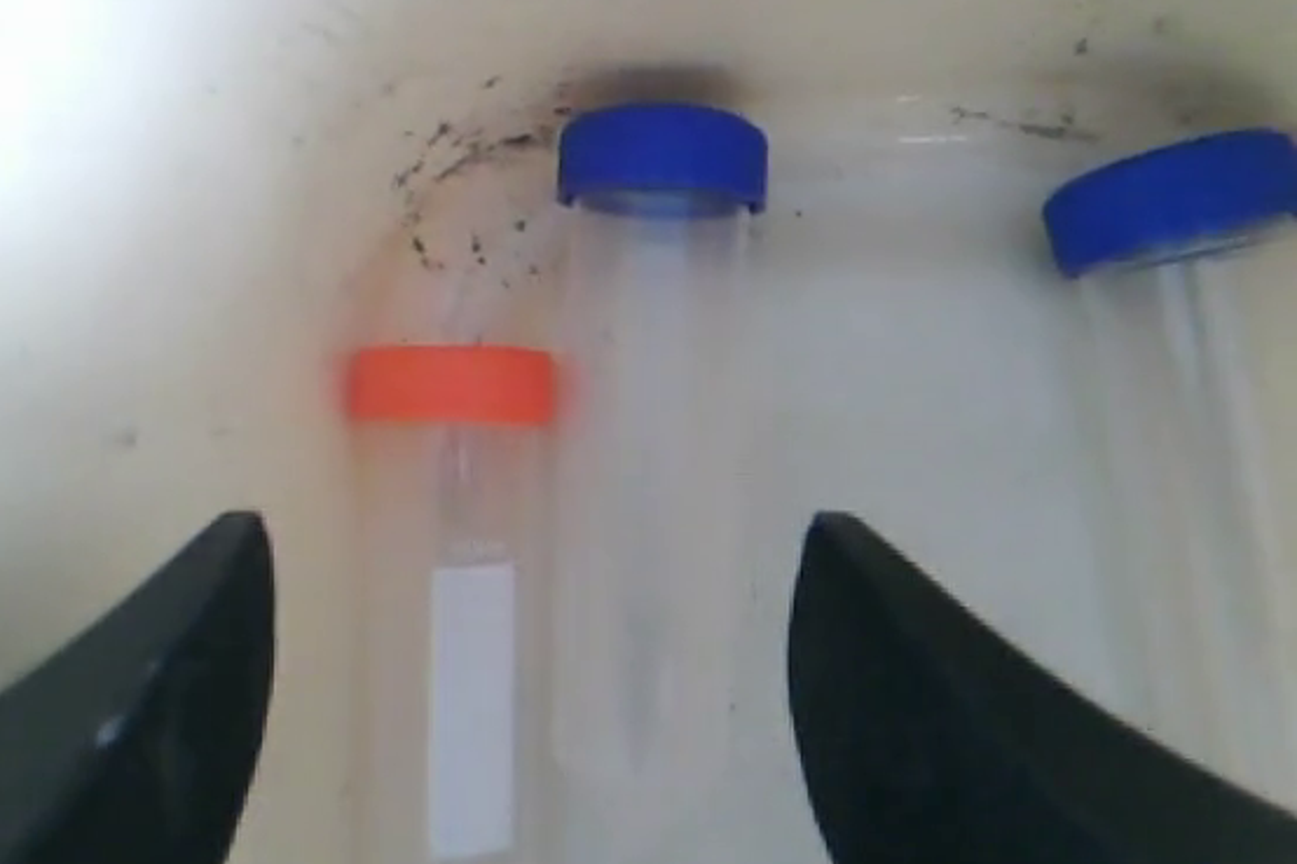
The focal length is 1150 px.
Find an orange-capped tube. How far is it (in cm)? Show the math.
Position in the image: (441, 490)
Edge pixels: (364, 622), (546, 622)
Size in the image = 546 − 364 = 182 px
Physical size ≈ 3.3 cm
Distance = focal length × physical size ÷ size in the image = 1150 × 3.3 ÷ 182 = 20.9 cm
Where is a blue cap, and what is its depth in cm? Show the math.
Position in the image: (1185, 195)
Edge pixels: (1161, 150), (1187, 247)
Size in the image = √((1187 − 1161)² + (247 − 150)²) = 100 px
Physical size ≈ 1.5 cm
Distance = focal length × physical size ÷ size in the image = 1150 × 1.5 ÷ 100 = 17.2 cm
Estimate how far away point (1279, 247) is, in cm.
18.5
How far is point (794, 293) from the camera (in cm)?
20.0
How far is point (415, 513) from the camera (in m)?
0.208
